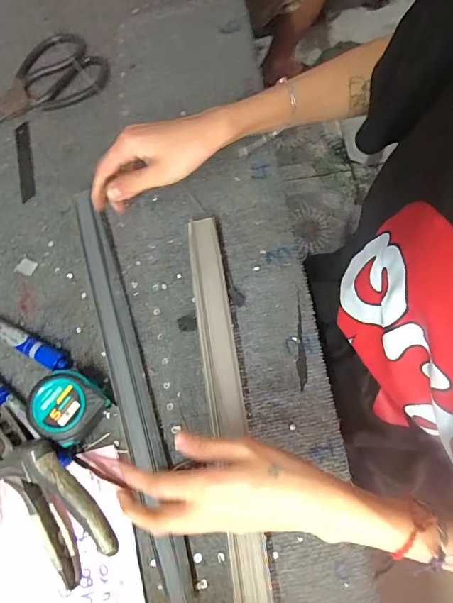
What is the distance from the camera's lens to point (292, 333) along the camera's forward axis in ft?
1.38

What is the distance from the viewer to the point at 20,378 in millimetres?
422

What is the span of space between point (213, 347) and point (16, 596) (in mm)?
281

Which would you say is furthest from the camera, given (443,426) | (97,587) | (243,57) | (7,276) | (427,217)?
(243,57)

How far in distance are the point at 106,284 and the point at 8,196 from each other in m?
0.16

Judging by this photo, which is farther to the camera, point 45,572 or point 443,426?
point 45,572

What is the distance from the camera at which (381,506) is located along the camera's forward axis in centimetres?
28.4

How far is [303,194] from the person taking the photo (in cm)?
147.7

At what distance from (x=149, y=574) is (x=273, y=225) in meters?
0.36

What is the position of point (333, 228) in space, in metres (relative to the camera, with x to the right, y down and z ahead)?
(0.373, -0.254, 1.447)

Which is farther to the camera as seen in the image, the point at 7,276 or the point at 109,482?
the point at 7,276

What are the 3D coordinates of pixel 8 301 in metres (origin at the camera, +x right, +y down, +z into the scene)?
(-0.232, 0.000, 0.442)

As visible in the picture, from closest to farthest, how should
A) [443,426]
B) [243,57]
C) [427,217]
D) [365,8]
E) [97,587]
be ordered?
[427,217] < [443,426] < [97,587] < [243,57] < [365,8]

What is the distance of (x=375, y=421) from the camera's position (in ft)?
1.34

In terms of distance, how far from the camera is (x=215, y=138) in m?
0.37

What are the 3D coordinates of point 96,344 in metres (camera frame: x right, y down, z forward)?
(-0.134, 0.044, 0.428)

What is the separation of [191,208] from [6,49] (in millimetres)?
324

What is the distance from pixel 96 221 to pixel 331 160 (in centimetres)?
124.9

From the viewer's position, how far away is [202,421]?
0.40m

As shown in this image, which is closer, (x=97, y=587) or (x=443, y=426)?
(x=443, y=426)

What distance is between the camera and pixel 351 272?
13.38 inches

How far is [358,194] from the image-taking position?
1.44 m

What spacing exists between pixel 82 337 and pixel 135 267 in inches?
3.62
